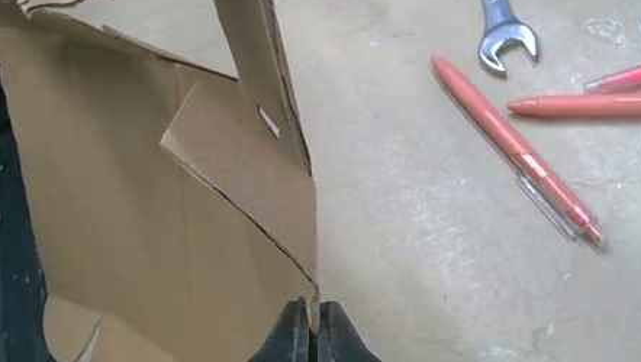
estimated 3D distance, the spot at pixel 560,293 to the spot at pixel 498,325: 34 mm
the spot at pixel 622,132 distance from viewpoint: 323 mm
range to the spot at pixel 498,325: 307 mm
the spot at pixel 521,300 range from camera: 307 mm
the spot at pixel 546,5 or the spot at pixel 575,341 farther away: The spot at pixel 546,5
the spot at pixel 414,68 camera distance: 387 mm
